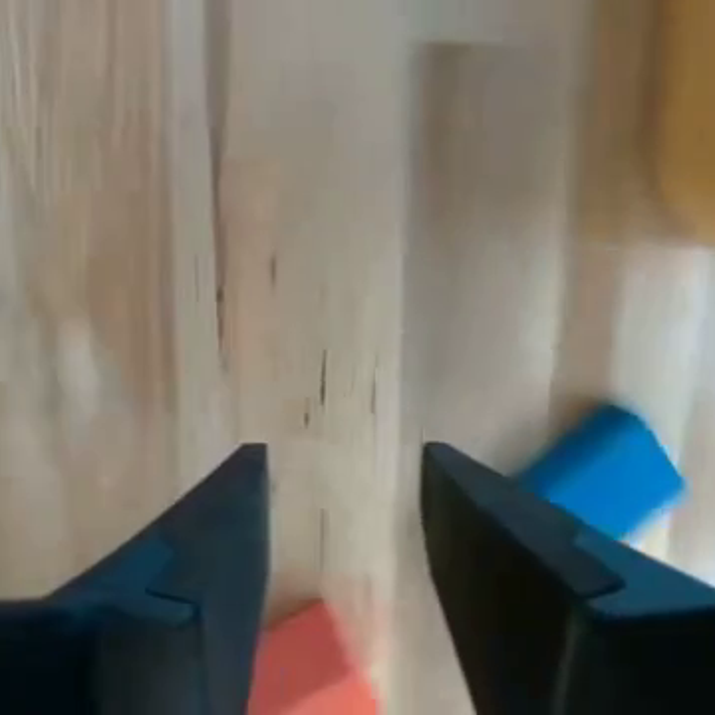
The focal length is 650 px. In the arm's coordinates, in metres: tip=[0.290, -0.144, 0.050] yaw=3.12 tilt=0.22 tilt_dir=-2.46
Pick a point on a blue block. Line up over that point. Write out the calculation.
Blue block: pixel (604, 473)
Going straight down, the gripper lands at: (298, 385)
Gap right in the picture ≈ 0.080 m
Gap up in the picture ≈ -0.023 m
Picture right, in the arm's axes = (cos(yaw), sin(yaw)) = (cos(3.12), sin(3.12)) = (-1.000, 0.022)
Picture up, in the arm's axes = (-sin(yaw), cos(yaw)) = (-0.022, -1.000)
Move = gap right × picture right + gap up × picture up = 0.080 × (-1.000, 0.022) + (-0.023) × (-0.022, -1.000) = (-0.079, 0.025) m
New position = tip + move = (0.290, -0.144) + (-0.079, 0.025) = (0.211, -0.119) m
Distance to move = √((-0.079)² + 0.025²) = 0.083 m
Already lined up (within 0.02 m)? 0.083 ≥ 0.02, so no
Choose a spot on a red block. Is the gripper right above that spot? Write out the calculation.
Red block: pixel (310, 666)
Going straight down, the gripper lands at: (298, 385)
Gap right in the picture ≈ 0.001 m
Gap up in the picture ≈ -0.069 m
Picture right, in the arm's axes = (cos(yaw), sin(yaw)) = (cos(3.12), sin(3.12)) = (-1.000, 0.022)
Picture up, in the arm's axes = (-sin(yaw), cos(yaw)) = (-0.022, -1.000)
Move = gap right × picture right + gap up × picture up = 0.001 × (-1.000, 0.022) + (-0.069) × (-0.022, -1.000) = (0.001, 0.069) m
New position = tip + move = (0.290, -0.144) + (0.001, 0.069) = (0.291, -0.075) m
Distance to move = √(0.001² + 0.069²) = 0.069 m
Lined up (within 0.02 m)? 0.069 ≥ 0.02, so no
